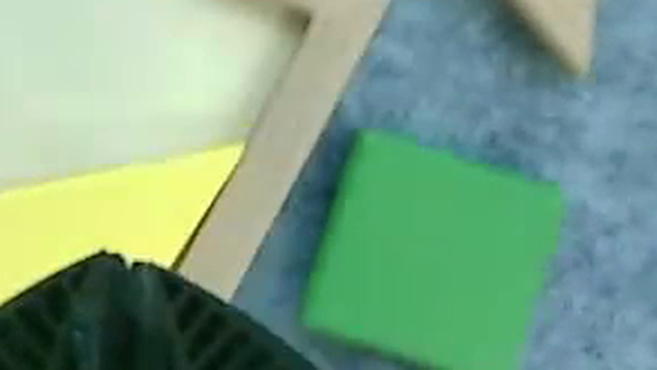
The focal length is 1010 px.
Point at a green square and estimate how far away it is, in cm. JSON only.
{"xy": [438, 247], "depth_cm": 16.2}
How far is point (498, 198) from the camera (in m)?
0.162
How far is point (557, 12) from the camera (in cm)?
16.2
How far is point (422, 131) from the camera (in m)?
0.172
